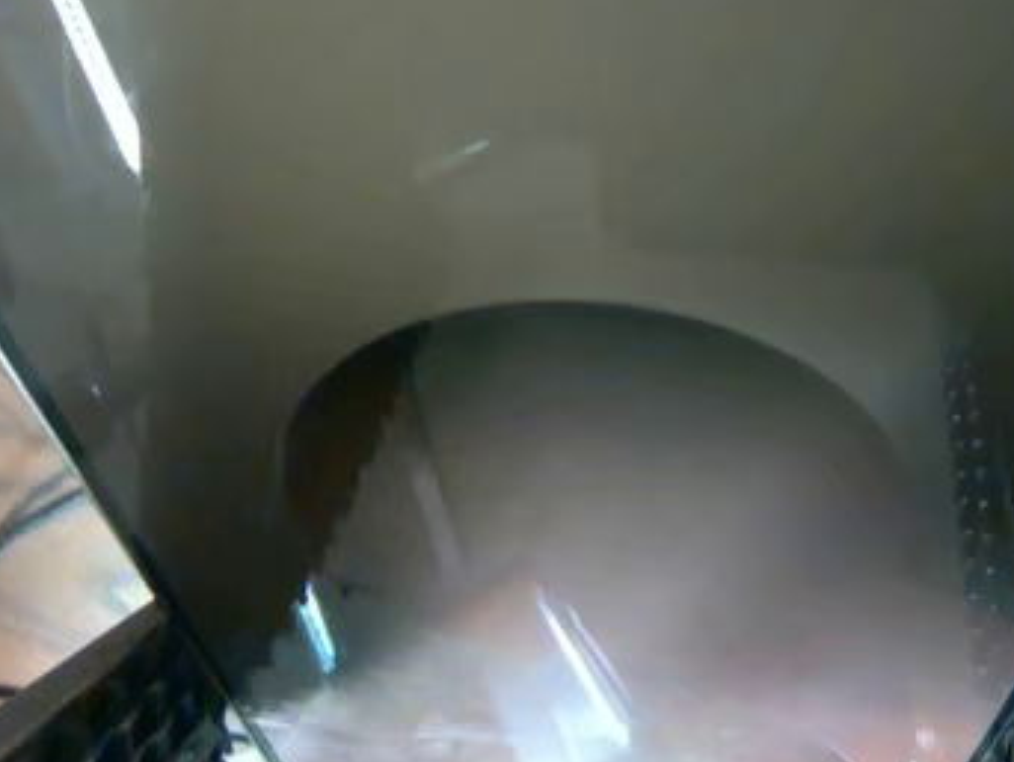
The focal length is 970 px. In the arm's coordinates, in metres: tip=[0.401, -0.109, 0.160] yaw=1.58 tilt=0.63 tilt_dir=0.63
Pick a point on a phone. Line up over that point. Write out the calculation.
Phone: pixel (633, 309)
Spot straight below the gripper: (628, 651)
Offset right in the picture ≈ 0.006 m
Offset up in the picture ≈ 0.038 m
Picture right, in the arm's axes = (cos(yaw), sin(yaw)) = (cos(1.58), sin(1.58)) = (-0.009, 1.000)
Picture up, in the arm's axes = (-sin(yaw), cos(yaw)) = (-1.000, -0.009)
Move = offset right × picture right + offset up × picture up = 0.006 × (-0.009, 1.000) + 0.038 × (-1.000, -0.009) = (-0.038, 0.006) m
Target = tip + move = (0.401, -0.109) + (-0.038, 0.006) = (0.363, -0.103) m
Distance to move = √((-0.038)² + 0.006²) = 0.038 m
Lined up to begin with (within 0.02 m)? 0.038 ≥ 0.02, so no
